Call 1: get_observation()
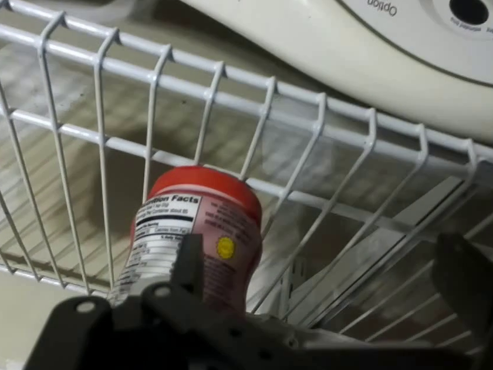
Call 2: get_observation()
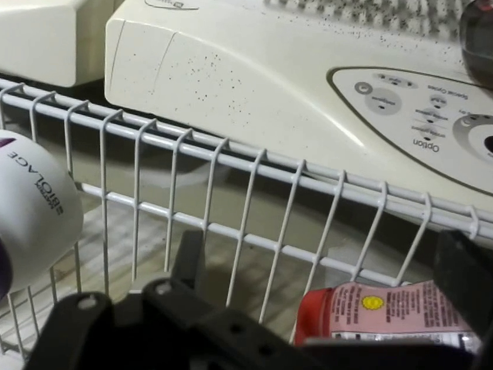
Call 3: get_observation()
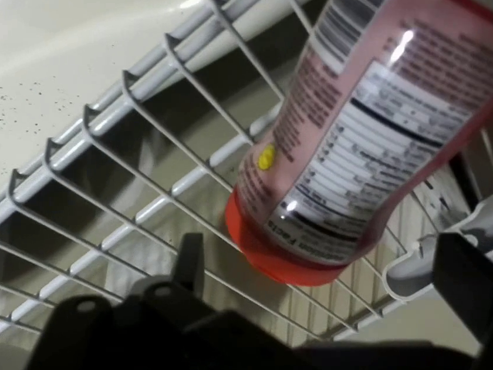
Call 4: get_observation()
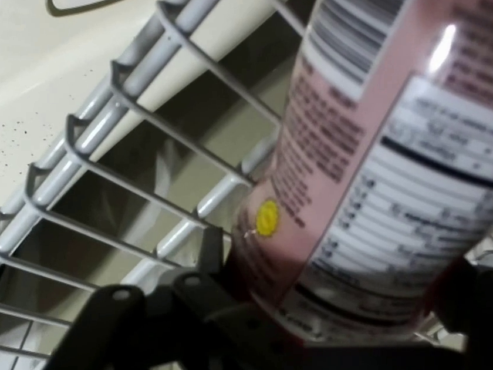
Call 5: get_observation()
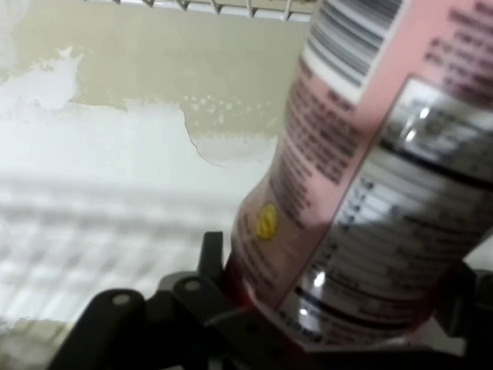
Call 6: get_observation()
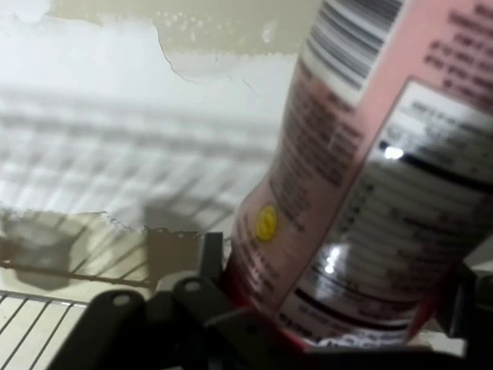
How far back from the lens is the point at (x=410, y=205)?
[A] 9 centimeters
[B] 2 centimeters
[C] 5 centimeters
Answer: A
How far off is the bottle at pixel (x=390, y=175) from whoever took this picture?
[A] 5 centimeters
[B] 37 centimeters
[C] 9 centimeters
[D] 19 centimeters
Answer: C
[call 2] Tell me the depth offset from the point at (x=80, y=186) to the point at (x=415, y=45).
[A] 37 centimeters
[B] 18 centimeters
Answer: B
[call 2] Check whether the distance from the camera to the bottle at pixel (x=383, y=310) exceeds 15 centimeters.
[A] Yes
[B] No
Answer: A
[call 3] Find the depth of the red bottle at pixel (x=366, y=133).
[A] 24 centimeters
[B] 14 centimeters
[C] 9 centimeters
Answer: B
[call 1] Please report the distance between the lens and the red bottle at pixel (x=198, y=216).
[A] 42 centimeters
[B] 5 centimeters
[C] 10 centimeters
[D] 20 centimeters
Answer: D
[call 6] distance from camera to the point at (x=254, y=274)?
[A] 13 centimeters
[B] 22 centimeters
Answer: A
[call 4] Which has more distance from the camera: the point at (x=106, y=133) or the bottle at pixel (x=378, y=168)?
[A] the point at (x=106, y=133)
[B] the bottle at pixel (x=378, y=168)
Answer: A
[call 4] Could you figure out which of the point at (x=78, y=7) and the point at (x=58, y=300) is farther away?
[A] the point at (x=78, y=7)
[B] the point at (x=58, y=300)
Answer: B
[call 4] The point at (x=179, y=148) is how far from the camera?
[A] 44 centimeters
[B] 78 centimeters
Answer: B
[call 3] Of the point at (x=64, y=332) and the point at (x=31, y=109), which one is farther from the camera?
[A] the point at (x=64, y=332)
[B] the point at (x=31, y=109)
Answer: B
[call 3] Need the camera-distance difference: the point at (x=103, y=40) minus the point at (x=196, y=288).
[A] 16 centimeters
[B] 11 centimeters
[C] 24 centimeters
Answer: C
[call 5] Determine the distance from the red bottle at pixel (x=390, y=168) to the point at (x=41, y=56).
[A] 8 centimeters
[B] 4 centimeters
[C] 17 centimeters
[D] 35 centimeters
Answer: D
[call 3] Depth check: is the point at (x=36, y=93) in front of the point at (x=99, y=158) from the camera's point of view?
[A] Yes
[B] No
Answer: A
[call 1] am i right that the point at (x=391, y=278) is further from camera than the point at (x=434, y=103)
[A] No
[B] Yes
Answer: A
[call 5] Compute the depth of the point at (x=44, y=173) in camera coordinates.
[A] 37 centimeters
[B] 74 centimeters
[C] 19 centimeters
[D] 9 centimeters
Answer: A
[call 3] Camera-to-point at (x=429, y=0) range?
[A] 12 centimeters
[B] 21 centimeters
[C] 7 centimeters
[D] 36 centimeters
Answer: A
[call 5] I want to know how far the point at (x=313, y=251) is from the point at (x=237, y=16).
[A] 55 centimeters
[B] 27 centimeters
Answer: B
